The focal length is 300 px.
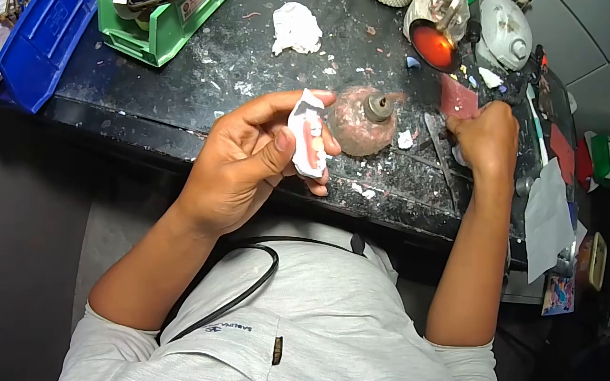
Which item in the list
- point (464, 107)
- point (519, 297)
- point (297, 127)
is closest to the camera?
point (297, 127)

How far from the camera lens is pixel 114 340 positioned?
230mm

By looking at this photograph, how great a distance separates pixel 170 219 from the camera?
237 millimetres

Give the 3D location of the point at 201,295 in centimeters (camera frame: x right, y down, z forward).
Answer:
(-12.3, 13.0, 32.6)

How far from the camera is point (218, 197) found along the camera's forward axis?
0.697 feet

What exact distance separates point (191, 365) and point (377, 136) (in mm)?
275

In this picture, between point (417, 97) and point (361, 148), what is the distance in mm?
147

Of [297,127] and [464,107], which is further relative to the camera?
[464,107]

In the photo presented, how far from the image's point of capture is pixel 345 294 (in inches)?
11.98

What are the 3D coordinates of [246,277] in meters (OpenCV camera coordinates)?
(-0.064, 0.099, 0.318)

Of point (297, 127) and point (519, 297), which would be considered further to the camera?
point (519, 297)

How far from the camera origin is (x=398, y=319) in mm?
311

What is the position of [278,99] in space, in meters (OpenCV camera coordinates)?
(-0.019, -0.069, 0.216)

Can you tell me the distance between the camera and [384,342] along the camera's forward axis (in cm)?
27.7

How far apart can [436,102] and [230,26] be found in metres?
0.30

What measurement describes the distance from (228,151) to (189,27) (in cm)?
21.3

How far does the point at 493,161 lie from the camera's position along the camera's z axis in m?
0.27

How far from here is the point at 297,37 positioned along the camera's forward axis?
1.102 feet

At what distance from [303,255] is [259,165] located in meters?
0.15

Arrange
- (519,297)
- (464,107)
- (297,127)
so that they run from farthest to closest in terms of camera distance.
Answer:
(519,297)
(464,107)
(297,127)

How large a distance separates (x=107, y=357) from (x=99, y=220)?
911 mm

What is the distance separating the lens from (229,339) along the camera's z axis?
206mm
